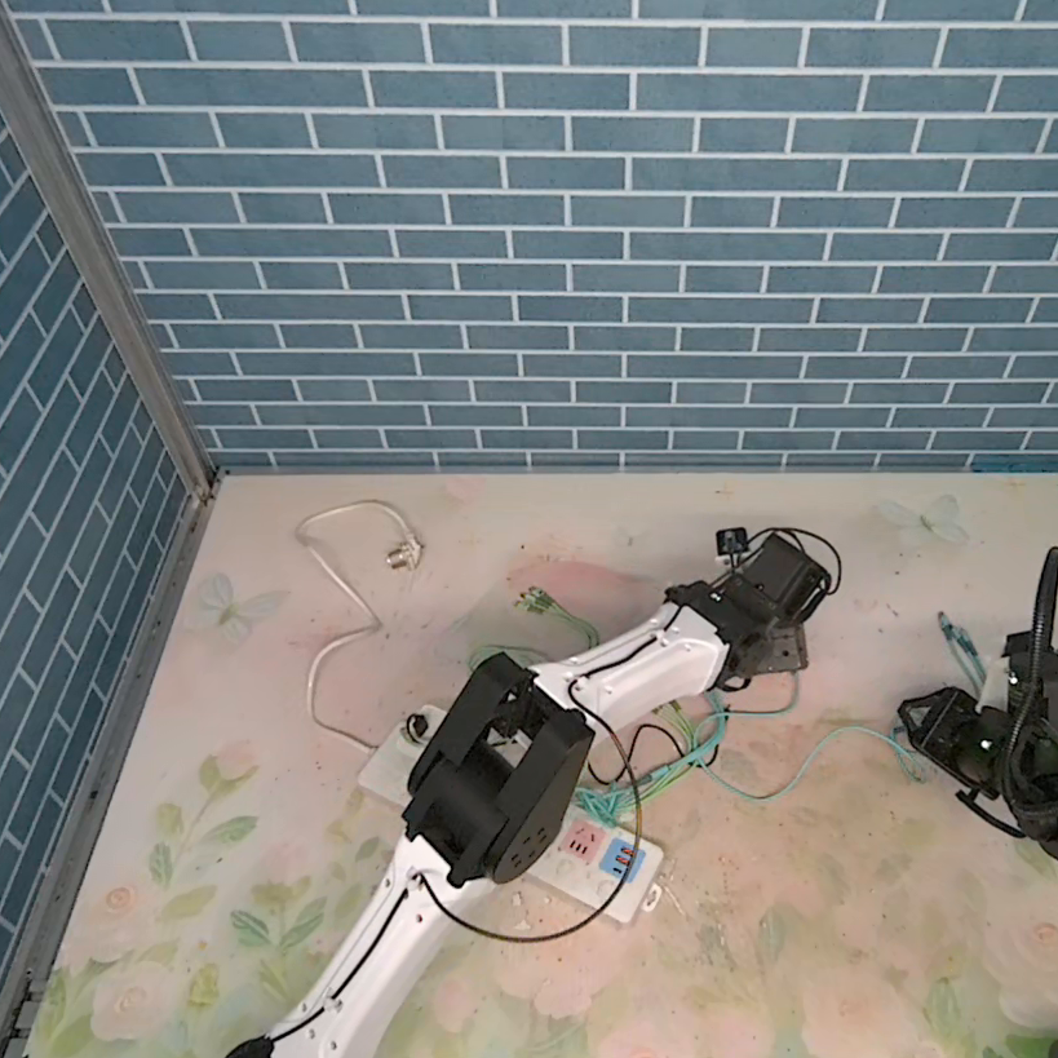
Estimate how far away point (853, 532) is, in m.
1.218
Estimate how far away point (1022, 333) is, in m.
1.115
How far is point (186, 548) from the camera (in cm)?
122.8
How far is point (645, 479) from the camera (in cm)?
124.5
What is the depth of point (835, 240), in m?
1.021
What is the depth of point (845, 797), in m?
0.959
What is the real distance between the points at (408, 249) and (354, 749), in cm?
53.5
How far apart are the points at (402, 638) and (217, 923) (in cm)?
34.0
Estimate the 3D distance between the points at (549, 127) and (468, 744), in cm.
61.9
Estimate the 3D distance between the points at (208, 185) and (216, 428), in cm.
35.0
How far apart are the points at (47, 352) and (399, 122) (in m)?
0.420
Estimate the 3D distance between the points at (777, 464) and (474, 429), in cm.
40.5
